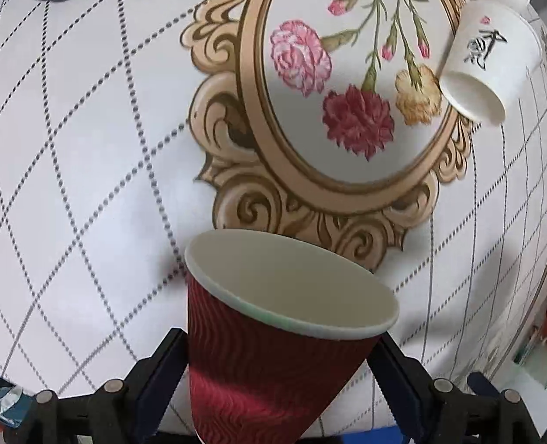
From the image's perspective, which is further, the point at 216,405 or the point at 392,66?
the point at 392,66

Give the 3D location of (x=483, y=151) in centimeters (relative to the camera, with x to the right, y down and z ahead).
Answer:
(17.5, -6.6, 16.8)

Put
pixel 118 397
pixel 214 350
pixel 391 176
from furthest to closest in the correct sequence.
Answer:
pixel 391 176
pixel 214 350
pixel 118 397

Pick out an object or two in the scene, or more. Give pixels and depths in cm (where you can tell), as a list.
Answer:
- gold-framed carnation medallion (345, 93): 13.9 cm
- white paper cup (489, 71)
- dark red wavy-ribbed cup (275, 367): 7.2 cm

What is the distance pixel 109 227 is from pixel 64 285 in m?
0.05

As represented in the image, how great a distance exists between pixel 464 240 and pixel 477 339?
15.1 centimetres

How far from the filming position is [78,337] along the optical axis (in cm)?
13.5

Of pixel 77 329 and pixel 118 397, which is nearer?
pixel 118 397

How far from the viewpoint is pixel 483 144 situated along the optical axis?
0.17m

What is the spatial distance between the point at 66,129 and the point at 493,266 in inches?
14.29

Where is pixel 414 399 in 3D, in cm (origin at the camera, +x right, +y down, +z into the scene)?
(4.3, 5.2, 5.9)

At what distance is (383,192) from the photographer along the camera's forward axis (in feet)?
0.52

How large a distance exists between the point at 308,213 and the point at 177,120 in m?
0.09

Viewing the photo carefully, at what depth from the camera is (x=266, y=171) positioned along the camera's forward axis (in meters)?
0.14

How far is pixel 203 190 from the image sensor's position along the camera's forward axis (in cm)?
13.6

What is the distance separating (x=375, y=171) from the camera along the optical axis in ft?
0.50

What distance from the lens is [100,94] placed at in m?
0.11

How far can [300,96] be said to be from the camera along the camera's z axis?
135 mm
